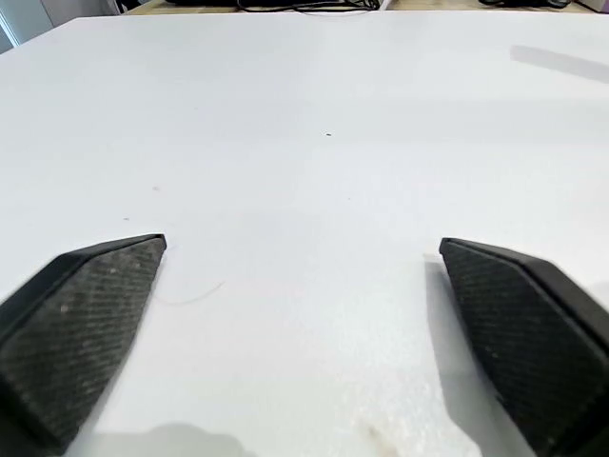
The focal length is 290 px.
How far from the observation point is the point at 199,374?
79 millimetres

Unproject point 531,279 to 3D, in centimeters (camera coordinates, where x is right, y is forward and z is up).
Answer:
(4.8, 6.1, -0.9)

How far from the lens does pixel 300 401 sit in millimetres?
71

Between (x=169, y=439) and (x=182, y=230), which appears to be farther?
(x=182, y=230)

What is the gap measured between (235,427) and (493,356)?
0.063 meters

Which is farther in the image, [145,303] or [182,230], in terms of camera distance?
[182,230]

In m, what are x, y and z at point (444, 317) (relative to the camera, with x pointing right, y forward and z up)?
(0.043, 0.088, -0.025)

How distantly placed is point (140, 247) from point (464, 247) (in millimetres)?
89

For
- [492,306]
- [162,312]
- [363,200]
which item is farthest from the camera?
[363,200]

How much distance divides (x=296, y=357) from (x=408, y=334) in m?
0.033

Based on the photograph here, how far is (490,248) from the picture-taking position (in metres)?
0.075

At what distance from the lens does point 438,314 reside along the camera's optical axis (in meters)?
0.086

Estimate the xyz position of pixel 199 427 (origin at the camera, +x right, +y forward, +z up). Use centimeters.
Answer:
(-2.5, 7.0, -4.7)

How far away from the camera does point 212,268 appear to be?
3.92 inches

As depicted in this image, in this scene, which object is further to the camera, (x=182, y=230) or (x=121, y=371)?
(x=182, y=230)

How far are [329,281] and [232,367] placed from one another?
0.038m

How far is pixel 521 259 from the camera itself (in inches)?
2.62

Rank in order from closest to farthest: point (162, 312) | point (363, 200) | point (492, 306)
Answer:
point (492, 306), point (162, 312), point (363, 200)

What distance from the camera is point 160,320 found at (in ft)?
0.291

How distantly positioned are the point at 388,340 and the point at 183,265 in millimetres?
73

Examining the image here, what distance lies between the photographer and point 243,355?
0.079m

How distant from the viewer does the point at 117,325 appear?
7.1 centimetres
